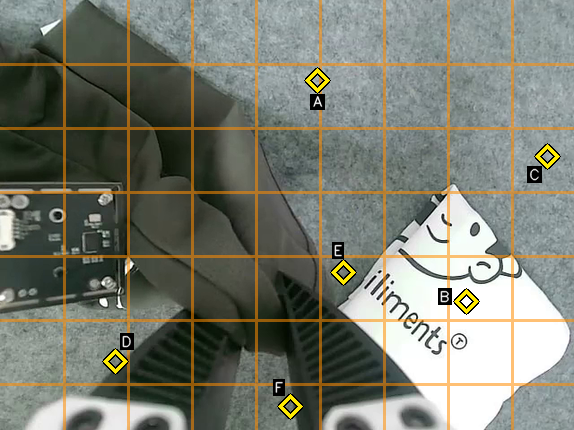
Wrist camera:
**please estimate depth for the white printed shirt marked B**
311 mm

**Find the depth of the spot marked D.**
271 mm

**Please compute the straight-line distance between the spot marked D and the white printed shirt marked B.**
257 mm

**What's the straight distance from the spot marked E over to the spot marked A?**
141 mm

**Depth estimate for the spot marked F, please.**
298 mm

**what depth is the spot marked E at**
301 mm

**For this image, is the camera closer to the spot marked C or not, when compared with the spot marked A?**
no

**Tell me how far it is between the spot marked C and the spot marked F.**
285 mm

